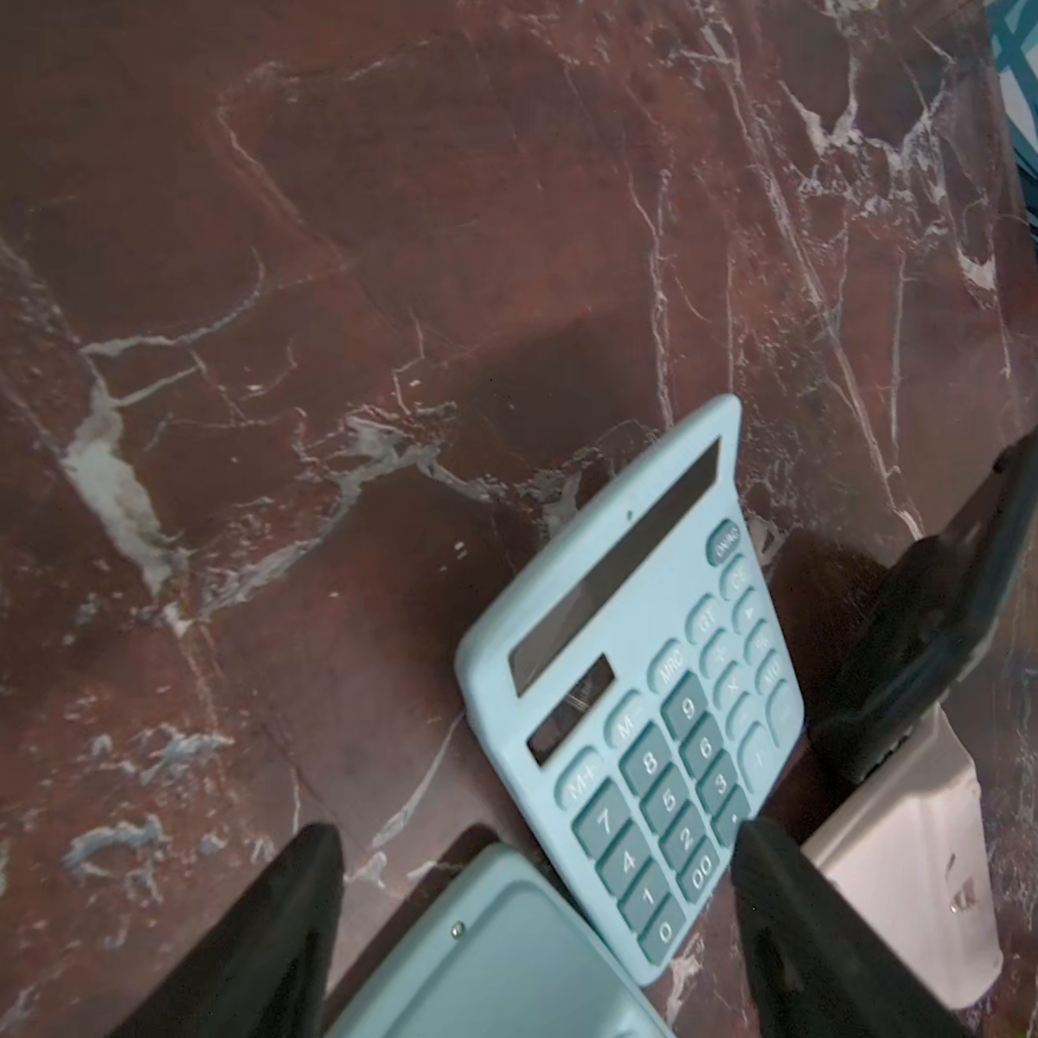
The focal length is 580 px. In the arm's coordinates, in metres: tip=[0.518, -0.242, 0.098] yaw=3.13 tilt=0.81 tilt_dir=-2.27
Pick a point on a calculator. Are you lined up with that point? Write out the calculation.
Calculator: at (626, 679)
Spot straight below the gripper: (380, 748)
Gap right in the image ≈ 0.068 m
Gap up in the image ≈ 0.015 m
Image right, in the arm's axes = (cos(yaw), sin(yaw)) = (cos(3.13), sin(3.13)) = (-1.000, 0.012)
Image up, in the arm's axes = (-sin(yaw), cos(yaw)) = (-0.012, -1.000)
Move = gap right * image right + gap up * image up = 0.068 * (-1.000, 0.012) + 0.015 * (-0.012, -1.000) = (-0.068, -0.014) m
New position = tip + move = (0.518, -0.242) + (-0.068, -0.014) = (0.450, -0.256) m
Length of the move = sqrt((-0.068)^2 + (-0.014)^2) = 0.069 m
Lined up (within 0.02 m)? 0.069 >= 0.02, so no
